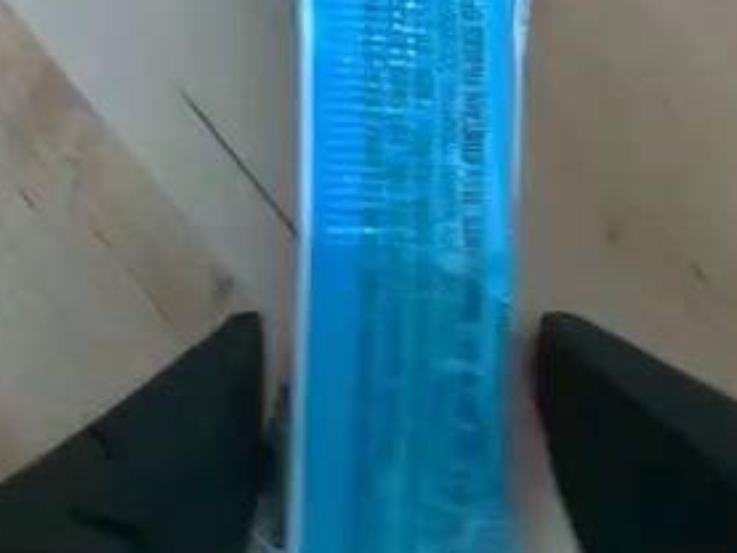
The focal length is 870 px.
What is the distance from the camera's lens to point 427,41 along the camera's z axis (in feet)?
0.272

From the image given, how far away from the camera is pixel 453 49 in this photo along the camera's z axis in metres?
0.084

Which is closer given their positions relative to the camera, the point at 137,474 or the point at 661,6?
the point at 137,474

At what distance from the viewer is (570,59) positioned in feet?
0.343

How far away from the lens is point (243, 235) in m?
0.118

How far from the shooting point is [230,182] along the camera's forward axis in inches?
4.62

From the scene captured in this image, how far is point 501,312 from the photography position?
0.087m

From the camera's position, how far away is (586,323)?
10.2cm

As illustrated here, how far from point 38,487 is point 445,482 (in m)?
0.040

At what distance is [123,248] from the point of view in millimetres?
123

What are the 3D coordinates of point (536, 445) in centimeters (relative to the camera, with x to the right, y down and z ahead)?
(2.1, 2.1, 11.1)

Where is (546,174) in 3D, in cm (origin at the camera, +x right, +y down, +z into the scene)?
(2.2, -1.3, 10.7)

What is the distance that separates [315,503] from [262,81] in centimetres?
5.7

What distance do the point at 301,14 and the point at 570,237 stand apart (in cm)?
4.5

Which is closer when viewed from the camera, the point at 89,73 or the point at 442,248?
the point at 442,248

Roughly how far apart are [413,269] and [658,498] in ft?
0.097

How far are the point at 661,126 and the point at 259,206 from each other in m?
0.052

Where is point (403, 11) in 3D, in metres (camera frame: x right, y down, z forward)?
(0.003, -0.026, 0.082)

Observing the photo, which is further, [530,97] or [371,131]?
[530,97]

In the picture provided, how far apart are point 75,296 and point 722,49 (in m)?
0.092

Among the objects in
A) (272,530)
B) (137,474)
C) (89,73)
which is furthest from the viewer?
(89,73)

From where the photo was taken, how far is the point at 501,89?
0.280ft

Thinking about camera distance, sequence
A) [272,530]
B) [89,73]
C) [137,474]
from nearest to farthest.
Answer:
1. [137,474]
2. [272,530]
3. [89,73]
